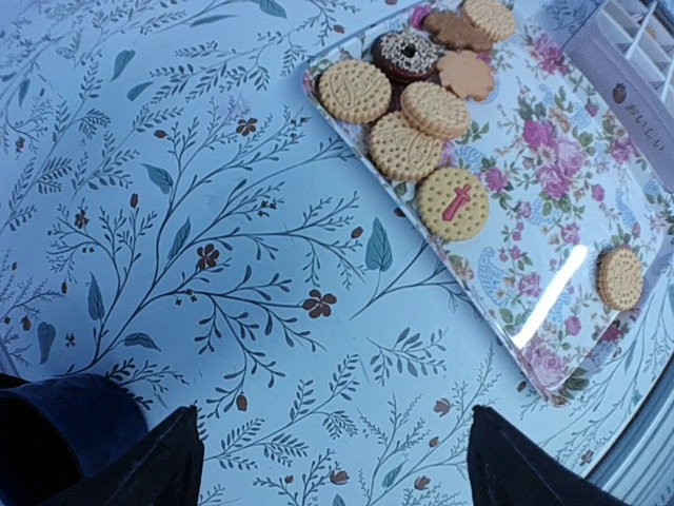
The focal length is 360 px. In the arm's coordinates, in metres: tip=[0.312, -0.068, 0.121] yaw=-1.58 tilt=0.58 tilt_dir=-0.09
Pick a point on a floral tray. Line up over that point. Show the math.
Floral tray: pixel (562, 171)
Where the gripper would land: (326, 359)
Gap right in the picture ≈ 0.179 m
Gap up in the picture ≈ 0.126 m
Picture right, in the arm's axes = (cos(yaw), sin(yaw)) = (cos(-1.58), sin(-1.58)) = (-0.009, -1.000)
Picture up, in the arm's axes = (-sin(yaw), cos(yaw)) = (1.000, -0.009)
Move = gap right · picture right + gap up · picture up = 0.179 · (-0.009, -1.000) + 0.126 · (1.000, -0.009) = (0.124, -0.180) m
New position = tip + move = (0.312, -0.068) + (0.124, -0.180) = (0.436, -0.248) m
Length of the move = √(0.124² + (-0.180)²) = 0.219 m
Lined up before the move (within 0.02 m)? 0.219 ≥ 0.02, so no
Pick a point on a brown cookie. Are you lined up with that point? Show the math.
Brown cookie: pixel (453, 31)
Where the gripper would land: (326, 359)
Gap right in the picture ≈ 0.097 m
Gap up in the picture ≈ 0.233 m
Picture right, in the arm's axes = (cos(yaw), sin(yaw)) = (cos(-1.58), sin(-1.58)) = (-0.009, -1.000)
Picture up, in the arm's axes = (-sin(yaw), cos(yaw)) = (1.000, -0.009)
Move = gap right · picture right + gap up · picture up = 0.097 · (-0.009, -1.000) + 0.233 · (1.000, -0.009) = (0.232, -0.099) m
New position = tip + move = (0.312, -0.068) + (0.232, -0.099) = (0.544, -0.167) m
Length of the move = √(0.232² + (-0.099)²) = 0.252 m
Lined up (within 0.02 m)? 0.252 ≥ 0.02, so no
